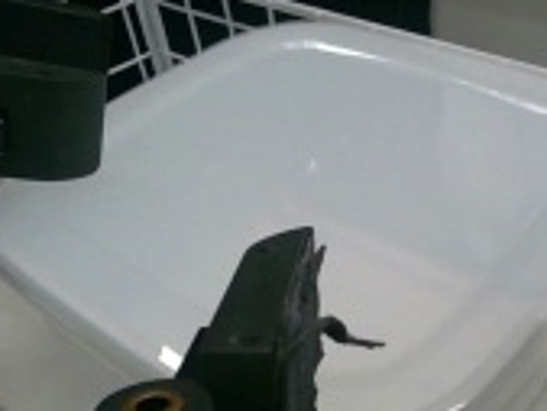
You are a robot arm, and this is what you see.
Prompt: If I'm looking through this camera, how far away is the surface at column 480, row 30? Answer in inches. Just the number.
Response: 70.0

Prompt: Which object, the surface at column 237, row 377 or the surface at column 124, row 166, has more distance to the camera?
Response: surface at column 124, row 166

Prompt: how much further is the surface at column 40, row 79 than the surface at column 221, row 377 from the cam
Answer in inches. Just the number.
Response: 3.0

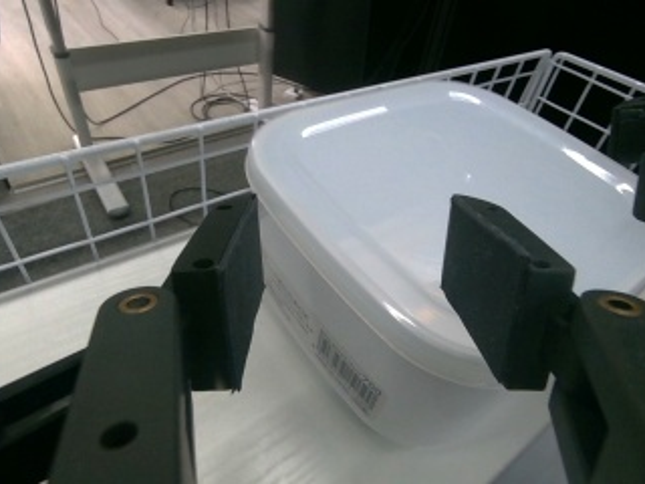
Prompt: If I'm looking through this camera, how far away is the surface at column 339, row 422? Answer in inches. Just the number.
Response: 13.1

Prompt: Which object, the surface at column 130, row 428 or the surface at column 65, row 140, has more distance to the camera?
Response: surface at column 65, row 140

